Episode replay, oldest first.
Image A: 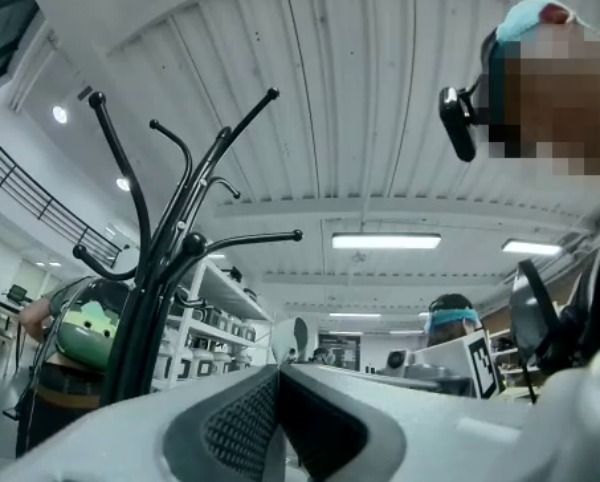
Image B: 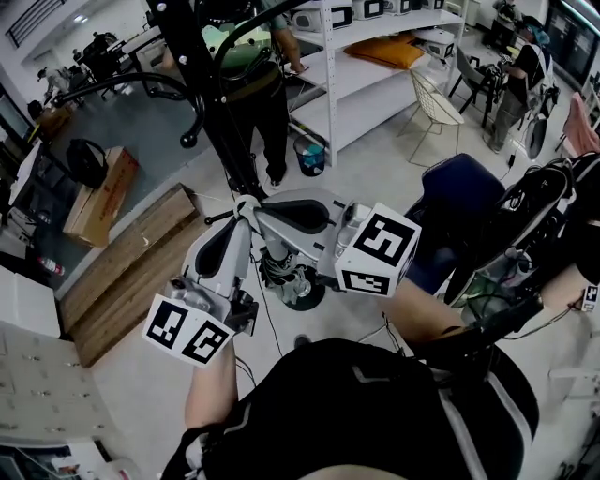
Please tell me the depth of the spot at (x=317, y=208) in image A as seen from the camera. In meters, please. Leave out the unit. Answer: 2.15
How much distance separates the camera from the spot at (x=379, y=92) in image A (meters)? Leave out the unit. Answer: 1.25
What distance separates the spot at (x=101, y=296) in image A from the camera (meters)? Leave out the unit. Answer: 0.52
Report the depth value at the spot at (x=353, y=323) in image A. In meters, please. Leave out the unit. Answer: 4.33
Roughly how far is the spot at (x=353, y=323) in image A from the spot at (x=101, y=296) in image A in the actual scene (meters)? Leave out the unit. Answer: 4.63
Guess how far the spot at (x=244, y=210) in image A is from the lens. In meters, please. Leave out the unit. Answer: 2.26
